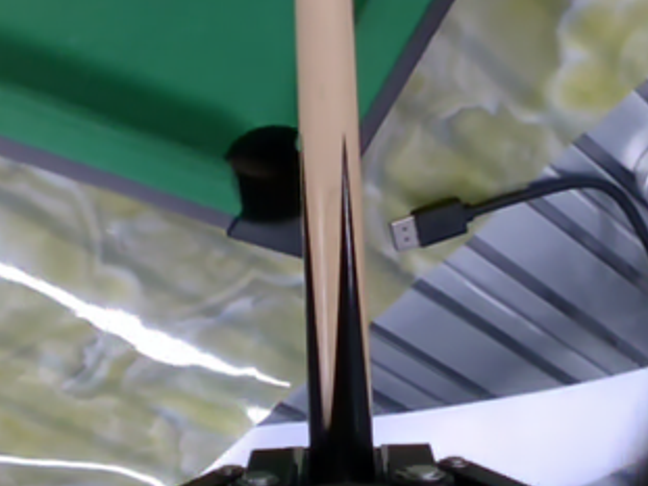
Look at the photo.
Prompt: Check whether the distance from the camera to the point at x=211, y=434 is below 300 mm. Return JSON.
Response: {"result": false}

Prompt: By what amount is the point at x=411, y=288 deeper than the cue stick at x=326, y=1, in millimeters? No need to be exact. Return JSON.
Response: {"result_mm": 369}

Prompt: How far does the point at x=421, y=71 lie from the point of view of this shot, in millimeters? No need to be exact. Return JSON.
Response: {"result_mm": 446}

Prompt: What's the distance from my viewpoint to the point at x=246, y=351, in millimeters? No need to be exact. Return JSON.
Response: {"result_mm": 549}

